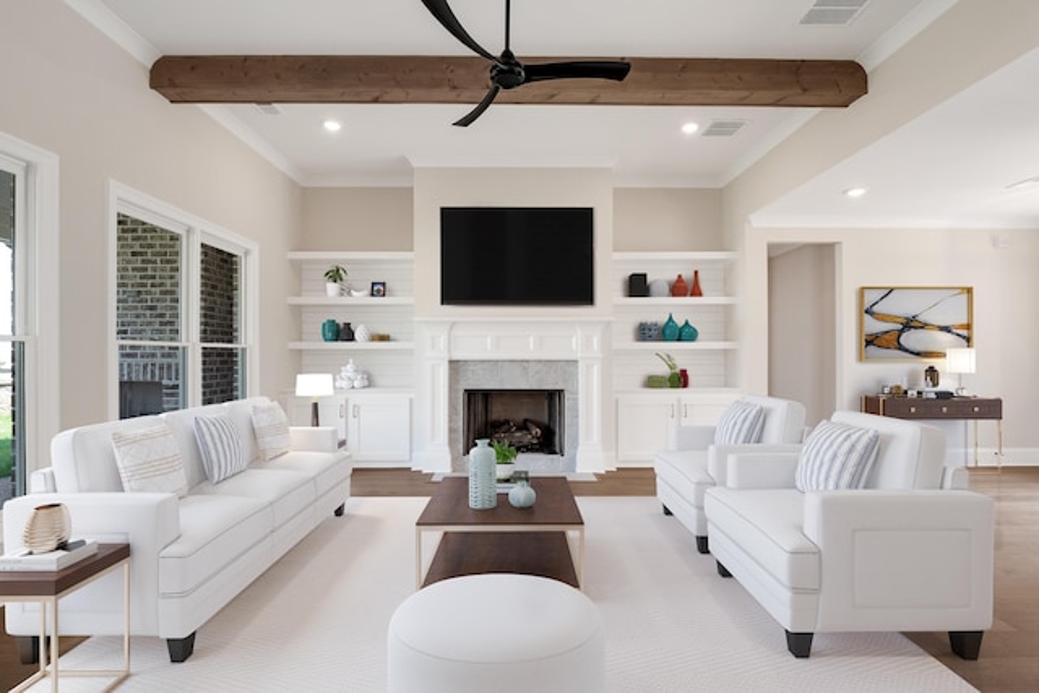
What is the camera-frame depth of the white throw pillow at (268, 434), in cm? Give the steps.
Opposite edges: (264, 401), (277, 457)
Real size across the line of sight ≈ 39.2 cm
Size in pixels = √((277 − 264)² + (457 − 401)²) = 57 px
Focal length ≈ 590 px
Distance from the camera = focal length × real size ÷ size in pixels = 590 × 39.2 ÷ 57 = 405.8 cm
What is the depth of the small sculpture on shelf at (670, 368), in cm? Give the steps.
Opposite edges: (664, 352), (679, 387)
Real size across the line of sight ≈ 41.7 cm
Size in pixels = √((679 − 664)² + (387 − 352)²) = 38 px
Distance from the camera = focal length × real size ÷ size in pixels = 590 × 41.7 ÷ 38 = 647.4 cm
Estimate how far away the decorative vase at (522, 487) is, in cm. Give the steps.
Opposite edges: (521, 470), (521, 508)
Real size across the line of sight ≈ 19.8 cm
Size in pixels = 508 − 470 = 38 px
Distance from the camera = focal length × real size ÷ size in pixels = 590 × 19.8 ÷ 38 = 307.4 cm
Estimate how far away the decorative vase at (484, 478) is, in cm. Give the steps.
Opposite edges: (482, 439), (483, 510)
Real size across the line of sight ≈ 37.3 cm
Size in pixels = √((483 − 482)² + (510 − 439)²) = 71 px
Distance from the camera = focal length × real size ÷ size in pixels = 590 × 37.3 ÷ 71 = 310.0 cm
